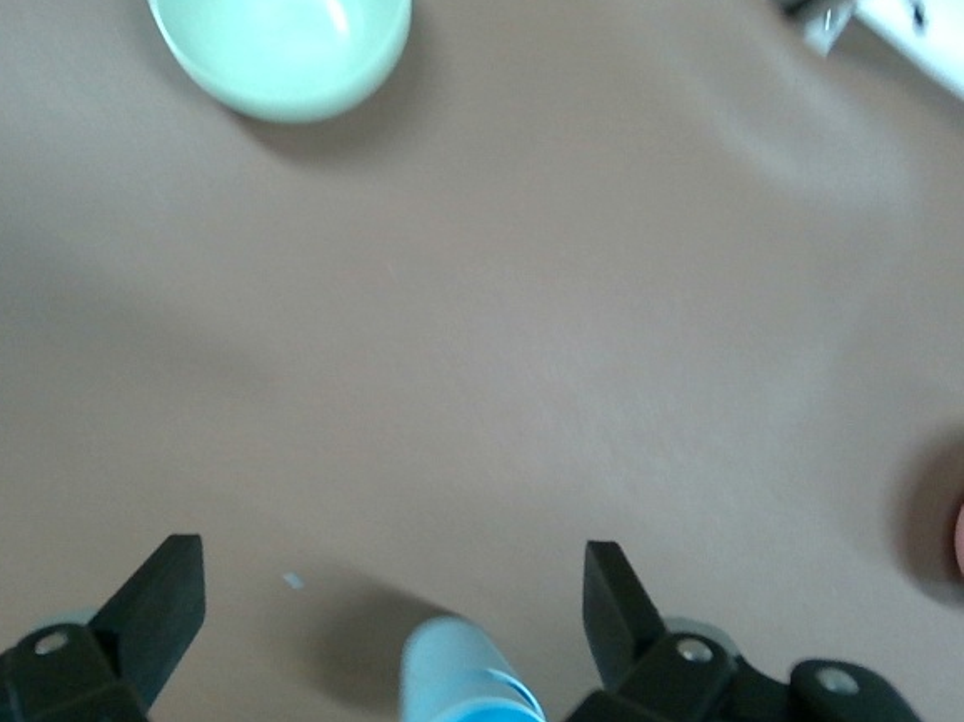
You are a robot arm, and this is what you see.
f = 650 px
vertical offset of the sky-blue cup at 457,681 from the tool axis in the tool frame? A rough figure will do.
Down 0.13 m
what's the in-plane offset to the green bowl at 284,15 from the tool tip's line
A rough figure will do.
Left 0.08 m, up 0.23 m
Looking at the image, how far left or right of the fingertips is the sky-blue cup at 457,681? A rough figure will do.
Right 0.02 m
Determine if the end effector, advanced 0.34 m along its pointing direction, would still be short of the green bowl at 284,15. True or false?
False
how far ahead along the gripper direction is the sky-blue cup at 457,681
A rough figure will do.
0.15 m
